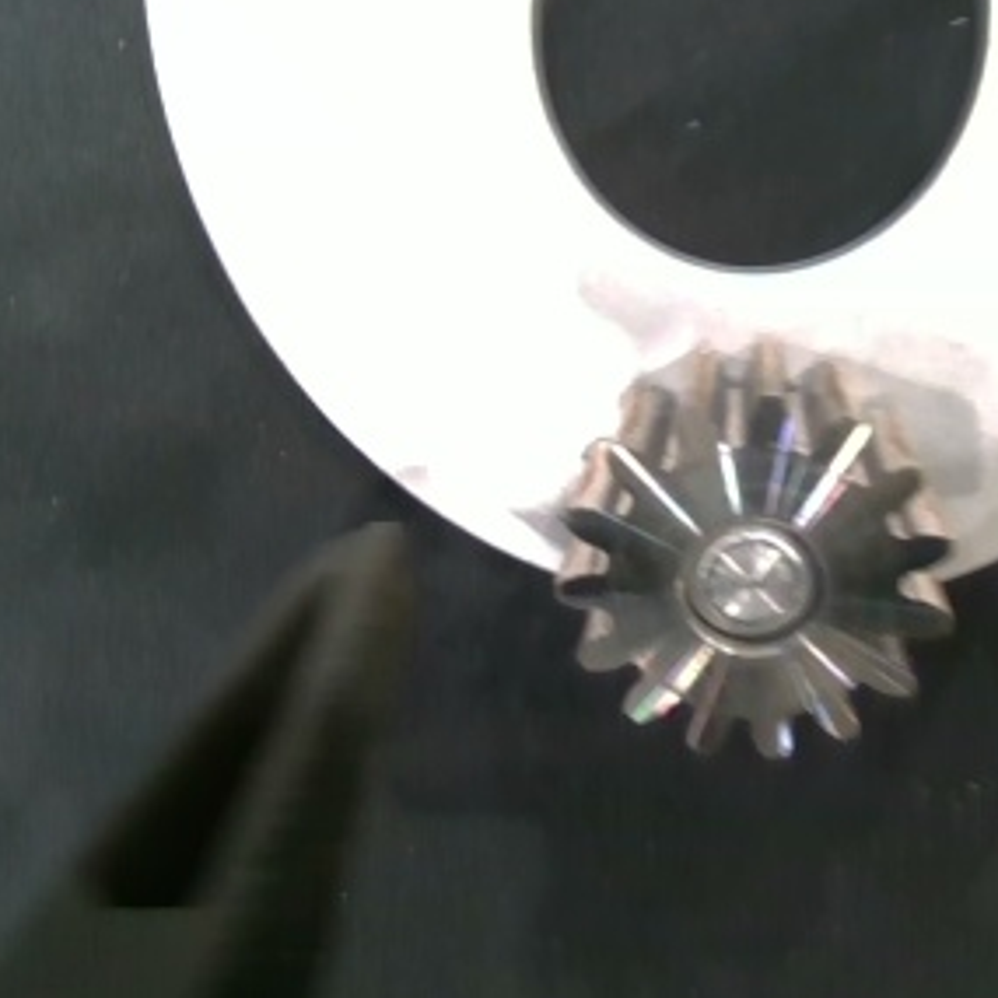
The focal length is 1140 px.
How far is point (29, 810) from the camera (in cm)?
18.2
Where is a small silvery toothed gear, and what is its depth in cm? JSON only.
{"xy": [751, 516], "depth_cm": 11.3}
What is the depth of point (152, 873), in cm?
8.2
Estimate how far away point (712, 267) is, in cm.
13.7
